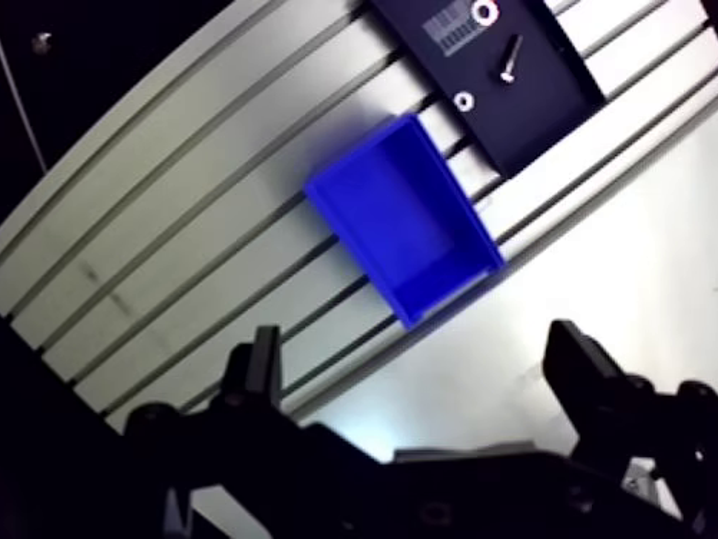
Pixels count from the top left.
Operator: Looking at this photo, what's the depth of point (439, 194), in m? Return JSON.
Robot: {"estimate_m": 0.490}
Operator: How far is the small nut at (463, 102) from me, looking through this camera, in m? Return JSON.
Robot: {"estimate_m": 0.467}
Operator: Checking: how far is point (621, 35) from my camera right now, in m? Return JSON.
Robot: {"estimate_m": 0.460}
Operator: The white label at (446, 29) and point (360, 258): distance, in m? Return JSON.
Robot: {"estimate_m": 0.214}
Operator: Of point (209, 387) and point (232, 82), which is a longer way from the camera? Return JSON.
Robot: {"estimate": "point (209, 387)"}
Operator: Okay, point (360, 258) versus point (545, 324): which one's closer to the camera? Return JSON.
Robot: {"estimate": "point (360, 258)"}
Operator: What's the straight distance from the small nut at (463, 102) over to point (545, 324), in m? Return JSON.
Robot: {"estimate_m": 0.238}
